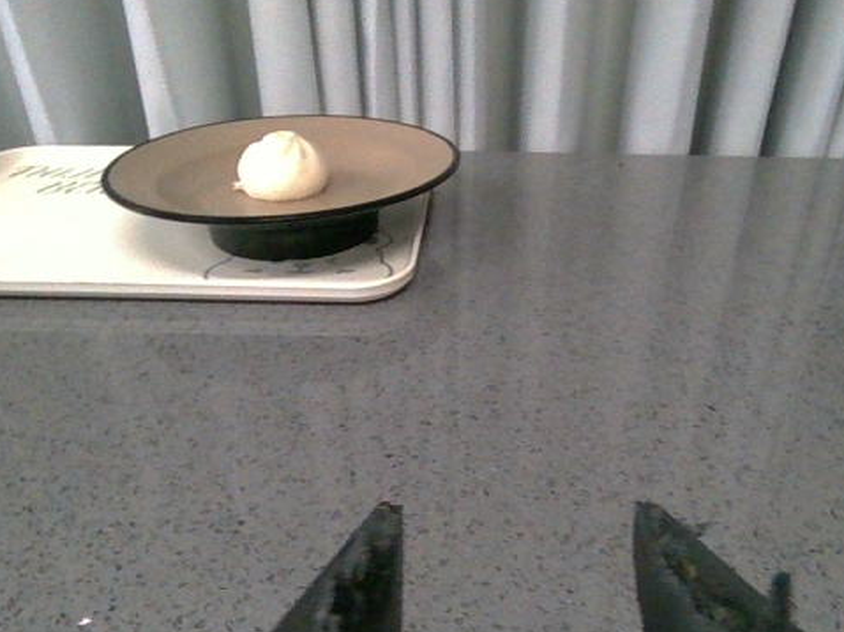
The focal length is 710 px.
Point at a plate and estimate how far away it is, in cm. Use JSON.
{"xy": [177, 175], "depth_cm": 48.4}
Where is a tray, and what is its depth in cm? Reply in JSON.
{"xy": [25, 223], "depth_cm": 49.9}
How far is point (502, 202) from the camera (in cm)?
55.6
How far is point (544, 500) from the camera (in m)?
0.263
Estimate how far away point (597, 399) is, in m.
0.321
